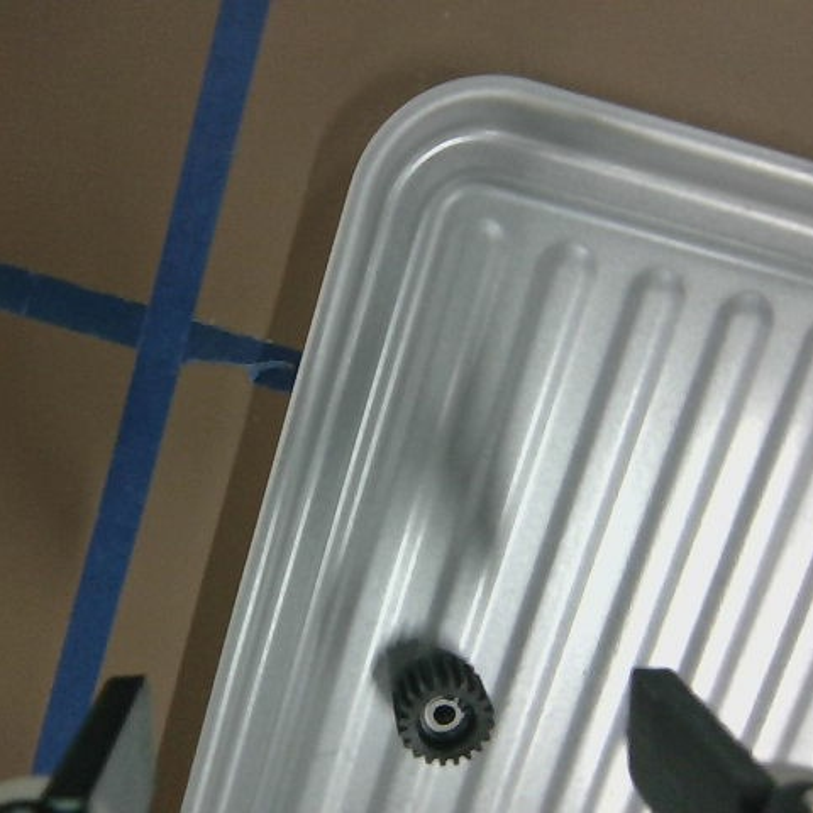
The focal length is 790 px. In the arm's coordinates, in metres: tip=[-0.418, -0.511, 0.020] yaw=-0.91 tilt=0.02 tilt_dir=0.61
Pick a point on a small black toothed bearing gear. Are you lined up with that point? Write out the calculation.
Small black toothed bearing gear: at (437, 695)
Going straight down, the gripper lands at: (378, 647)
Offset right in the picture ≈ 0.012 m
Offset up in the picture ≈ -0.007 m
Picture right, in the arm's axes = (cos(yaw), sin(yaw)) = (cos(-0.91), sin(-0.91)) = (0.614, -0.790)
Picture up, in the arm's axes = (-sin(yaw), cos(yaw)) = (0.790, 0.614)
Move = offset right × picture right + offset up × picture up = 0.012 × (0.614, -0.790) + (-0.007) × (0.790, 0.614) = (0.002, -0.014) m
New position = tip + move = (-0.418, -0.511) + (0.002, -0.014) = (-0.416, -0.525) m
Distance to move = √(0.002² + (-0.014)²) = 0.014 m
Lined up (within 0.02 m)? 0.014 < 0.02, so yes
